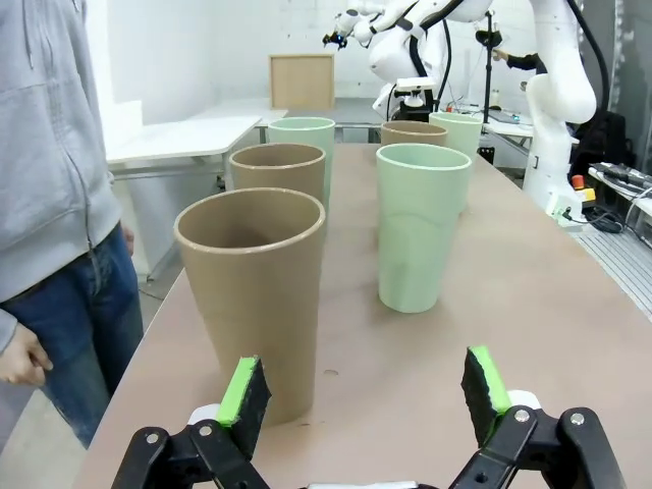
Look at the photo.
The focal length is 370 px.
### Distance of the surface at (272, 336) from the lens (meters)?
about 0.205 m

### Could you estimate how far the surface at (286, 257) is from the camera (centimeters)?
about 18.1 cm

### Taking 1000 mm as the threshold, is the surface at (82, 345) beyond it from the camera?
nope

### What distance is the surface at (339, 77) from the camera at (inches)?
about 126.4 in

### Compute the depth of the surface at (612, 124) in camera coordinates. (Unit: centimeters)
about 217.0 cm

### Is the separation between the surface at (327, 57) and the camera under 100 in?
yep

